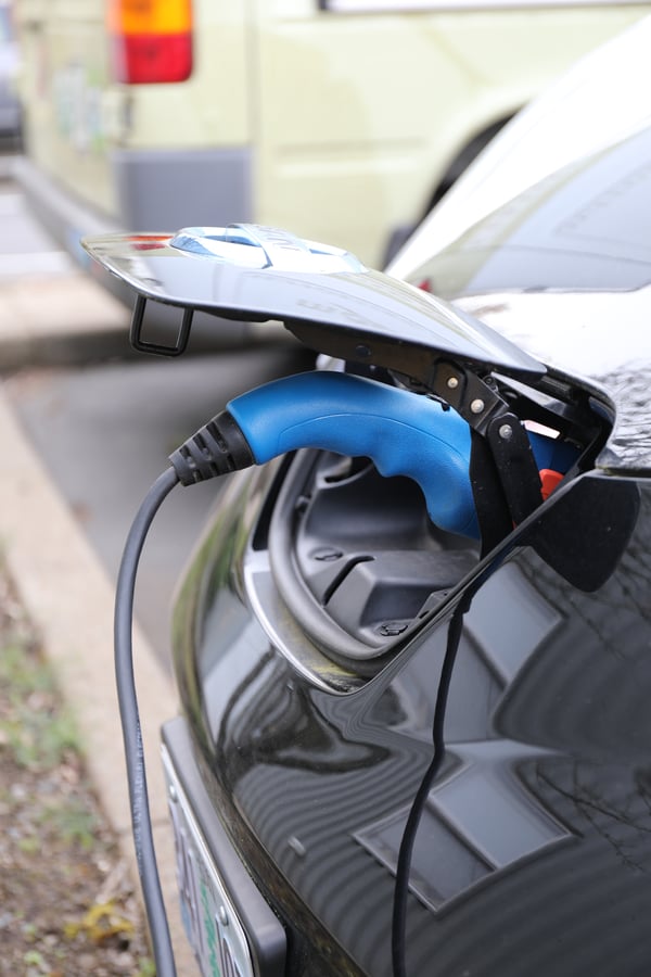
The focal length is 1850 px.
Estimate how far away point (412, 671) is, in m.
1.145
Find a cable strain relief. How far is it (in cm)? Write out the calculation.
Position in the image: (213, 452)
Opposite edges: (176, 471), (243, 434)
Size in the image = sqrt((243 - 176)^2 + (471 - 434)^2) = 77 px
Physical size ≈ 4.9 cm
Distance = focal length * physical size / size in the image = 1850 * 4.9 / 77 = 117.7 cm
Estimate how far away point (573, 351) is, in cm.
122.4
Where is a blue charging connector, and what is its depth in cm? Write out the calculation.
Position in the image: (344, 432)
Opposite edges: (214, 419), (468, 454)
Size in the image = sqrt((468 - 214)^2 + (454 - 419)^2) = 256 px
Physical size ≈ 16.5 cm
Distance = focal length * physical size / size in the image = 1850 * 16.5 / 256 = 119.2 cm
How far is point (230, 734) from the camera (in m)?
1.316
